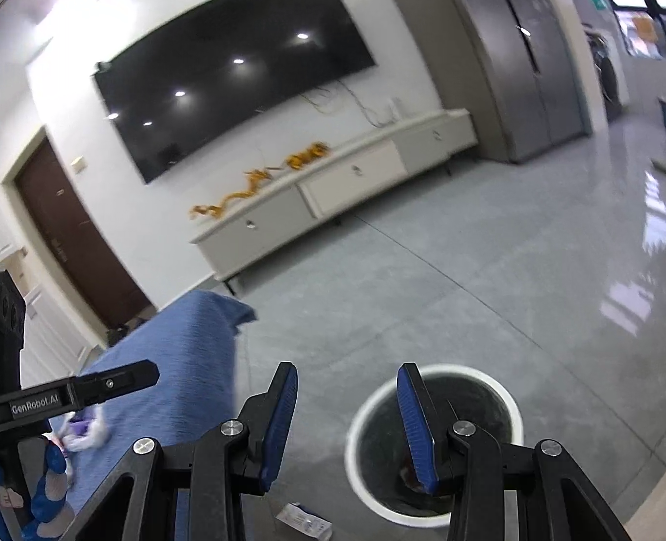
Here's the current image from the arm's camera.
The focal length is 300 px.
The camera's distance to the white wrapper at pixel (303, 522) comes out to 0.47 m.
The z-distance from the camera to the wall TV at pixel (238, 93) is 1.43 m.
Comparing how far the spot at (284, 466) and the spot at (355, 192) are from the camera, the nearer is the spot at (284, 466).
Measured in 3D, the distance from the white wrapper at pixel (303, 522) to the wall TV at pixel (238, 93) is 1.87 m.
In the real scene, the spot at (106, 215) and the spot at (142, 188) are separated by 0.32 m, point to point.
